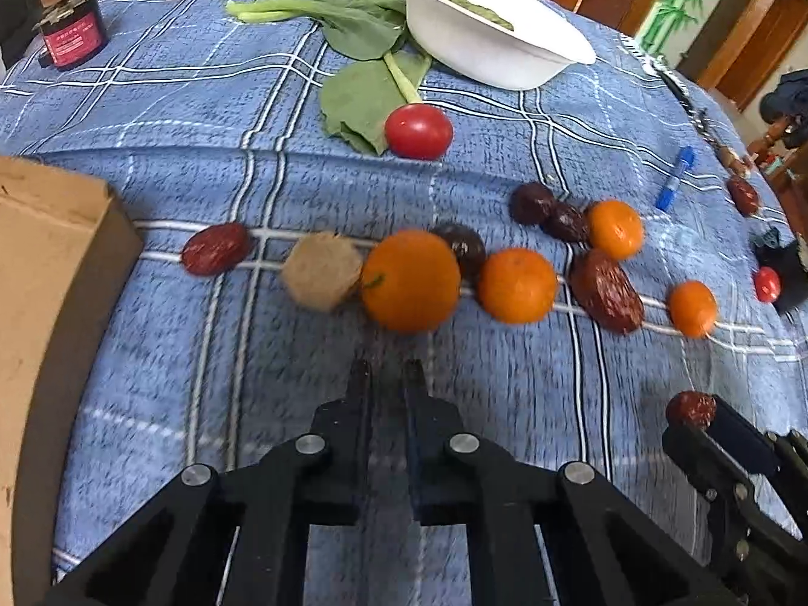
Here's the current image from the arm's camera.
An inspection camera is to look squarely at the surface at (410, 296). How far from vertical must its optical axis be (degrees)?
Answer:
32
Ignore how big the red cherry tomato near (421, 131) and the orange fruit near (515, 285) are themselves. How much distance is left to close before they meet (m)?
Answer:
0.06
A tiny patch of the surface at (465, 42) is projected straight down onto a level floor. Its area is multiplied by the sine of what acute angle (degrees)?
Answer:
18
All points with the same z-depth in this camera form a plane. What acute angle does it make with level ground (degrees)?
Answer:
24
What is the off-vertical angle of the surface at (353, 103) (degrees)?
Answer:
86
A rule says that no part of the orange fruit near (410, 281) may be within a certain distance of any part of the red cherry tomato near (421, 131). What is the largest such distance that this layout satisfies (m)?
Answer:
0.06
